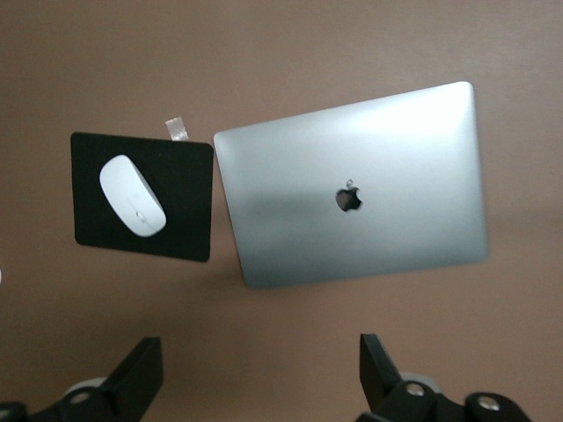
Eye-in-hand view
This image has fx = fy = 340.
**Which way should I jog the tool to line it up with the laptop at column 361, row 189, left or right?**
Right, I think.

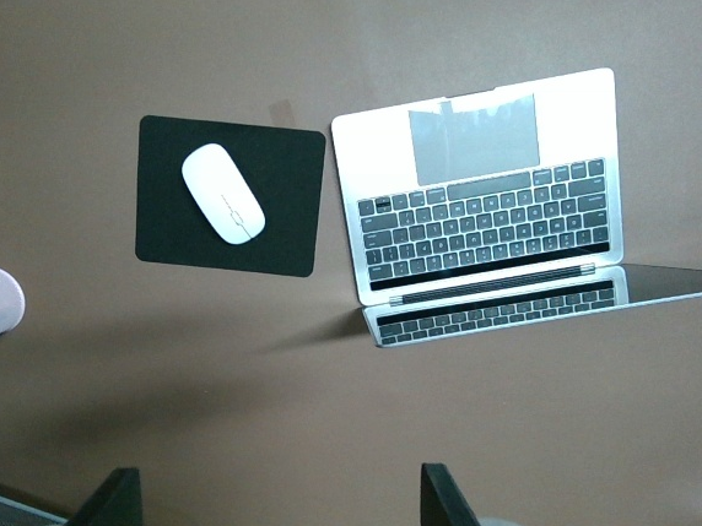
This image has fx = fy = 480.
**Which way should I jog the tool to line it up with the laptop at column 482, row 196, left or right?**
Right, I think.

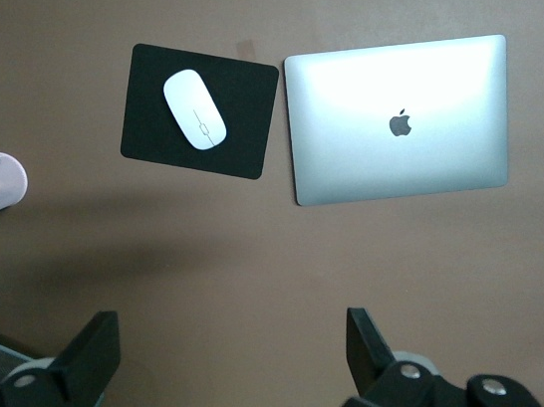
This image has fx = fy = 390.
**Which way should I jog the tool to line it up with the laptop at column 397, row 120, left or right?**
Right, I think.

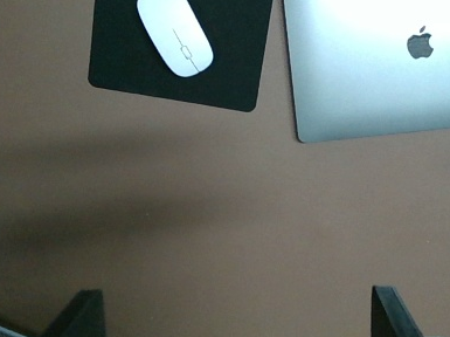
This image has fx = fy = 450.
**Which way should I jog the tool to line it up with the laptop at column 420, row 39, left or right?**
Right, I think.

